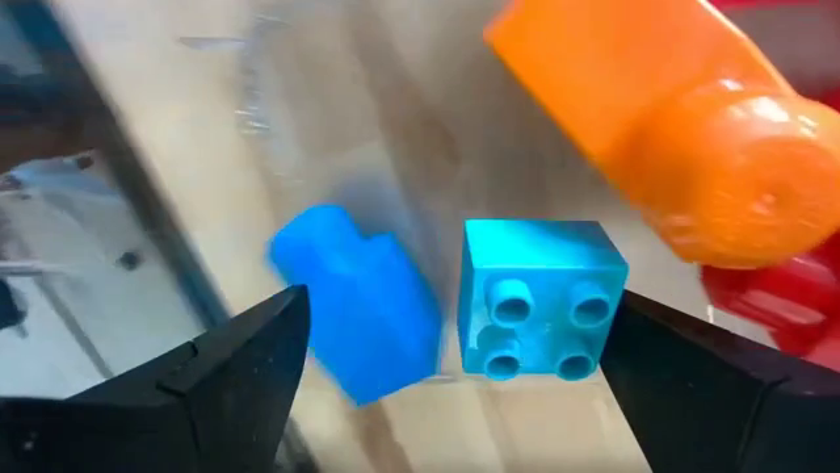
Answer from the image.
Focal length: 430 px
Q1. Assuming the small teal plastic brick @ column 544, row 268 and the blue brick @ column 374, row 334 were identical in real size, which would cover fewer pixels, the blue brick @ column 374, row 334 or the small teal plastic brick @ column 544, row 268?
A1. The blue brick

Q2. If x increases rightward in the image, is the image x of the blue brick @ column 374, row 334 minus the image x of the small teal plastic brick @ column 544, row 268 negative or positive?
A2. Negative

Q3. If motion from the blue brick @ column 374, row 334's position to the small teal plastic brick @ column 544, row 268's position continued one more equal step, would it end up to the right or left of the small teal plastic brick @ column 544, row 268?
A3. Right

